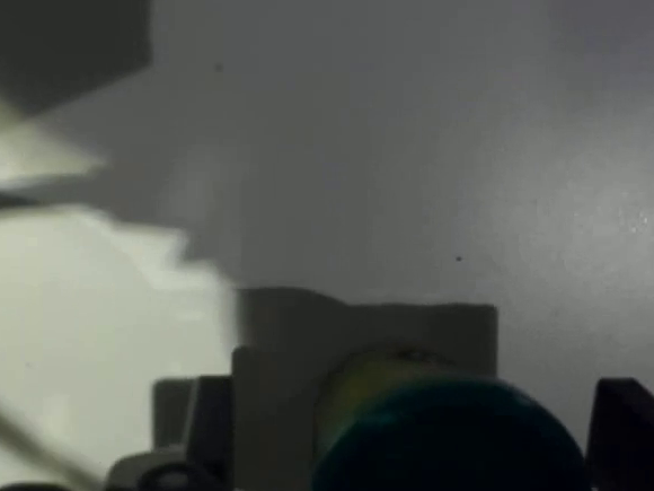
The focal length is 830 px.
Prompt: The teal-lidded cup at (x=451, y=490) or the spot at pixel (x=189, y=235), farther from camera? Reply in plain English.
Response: Depth comparison of the teal-lidded cup at (x=451, y=490) and the spot at pixel (x=189, y=235): the farther is the spot at pixel (x=189, y=235).

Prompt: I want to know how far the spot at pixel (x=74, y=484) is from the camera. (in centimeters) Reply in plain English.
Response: The distance between the lens and the spot at pixel (x=74, y=484) is 19.3 cm.

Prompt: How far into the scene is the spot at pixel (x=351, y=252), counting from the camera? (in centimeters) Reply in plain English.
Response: The spot at pixel (x=351, y=252) is at a depth of 19.3 cm.

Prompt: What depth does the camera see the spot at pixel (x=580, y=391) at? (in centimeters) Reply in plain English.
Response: Along the camera's viewing axis, the spot at pixel (x=580, y=391) is 20.4 cm out.

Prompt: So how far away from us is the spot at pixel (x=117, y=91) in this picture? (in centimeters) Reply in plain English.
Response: The distance from the camera to the spot at pixel (x=117, y=91) comes out to 18.2 cm.

